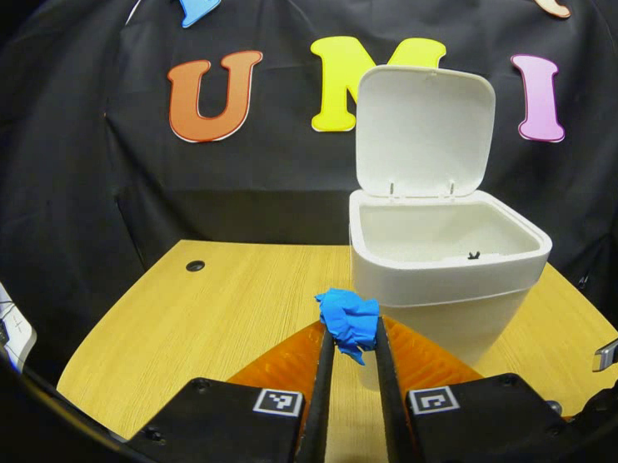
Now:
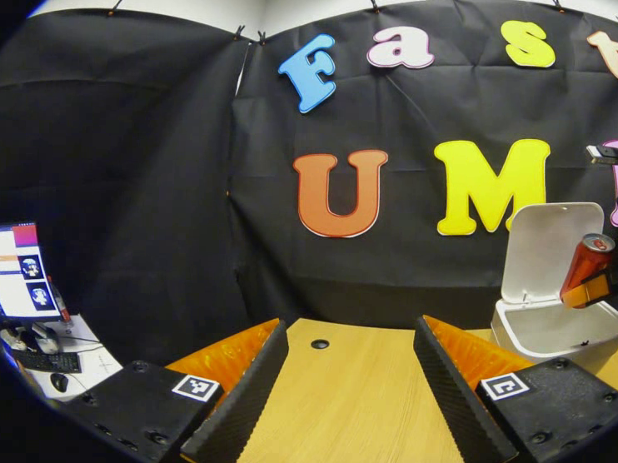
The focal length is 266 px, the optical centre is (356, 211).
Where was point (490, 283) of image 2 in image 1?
hidden
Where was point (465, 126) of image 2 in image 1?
[349, 25]
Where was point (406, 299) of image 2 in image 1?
[280, 205]
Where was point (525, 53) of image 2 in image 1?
out of view
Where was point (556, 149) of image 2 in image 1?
[454, 52]
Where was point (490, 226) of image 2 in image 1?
hidden
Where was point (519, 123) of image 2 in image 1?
[413, 25]
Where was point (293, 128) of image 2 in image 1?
[173, 43]
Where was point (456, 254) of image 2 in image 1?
[333, 153]
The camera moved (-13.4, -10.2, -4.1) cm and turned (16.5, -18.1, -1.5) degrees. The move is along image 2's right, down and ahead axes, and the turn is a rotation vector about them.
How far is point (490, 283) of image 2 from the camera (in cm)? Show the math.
Match in image 1: hidden, so can't triangulate
Depth by eye ≈ 69.5 cm
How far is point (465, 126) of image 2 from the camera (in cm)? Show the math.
Match in image 1: (349, 25)
Lens distortion: too large to triangulate
Depth by eye ≈ 68.9 cm
